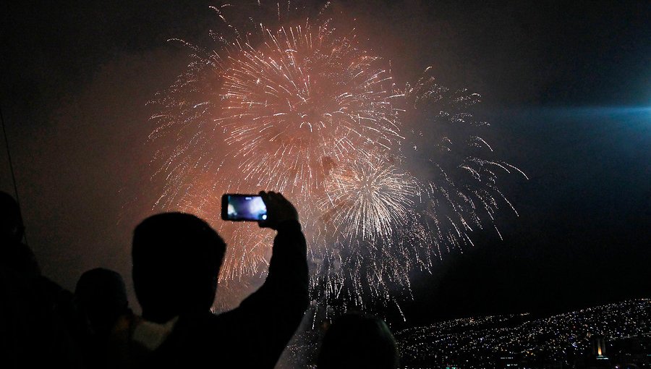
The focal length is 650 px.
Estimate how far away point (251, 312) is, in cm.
136.2
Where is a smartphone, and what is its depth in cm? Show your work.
Location: (243, 208)
Endpoints: (221, 205), (266, 210)
Size in pixels = √((266 − 221)² + (210 − 205)²) = 45 px
Actual size ≈ 12.5 cm
Distance = focal length × actual size ÷ size in pixels = 650 × 12.5 ÷ 45 = 180.6 cm
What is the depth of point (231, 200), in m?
1.80
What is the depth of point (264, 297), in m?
1.40
